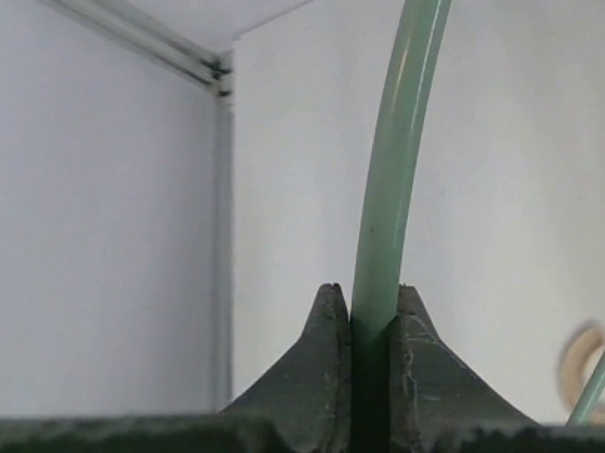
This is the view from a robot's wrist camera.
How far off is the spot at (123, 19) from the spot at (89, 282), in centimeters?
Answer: around 27.8 centimetres
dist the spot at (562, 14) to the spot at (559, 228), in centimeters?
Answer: around 17.9 centimetres
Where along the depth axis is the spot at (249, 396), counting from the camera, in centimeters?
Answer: around 8.5 centimetres
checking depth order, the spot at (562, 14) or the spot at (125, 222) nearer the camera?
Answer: the spot at (562, 14)
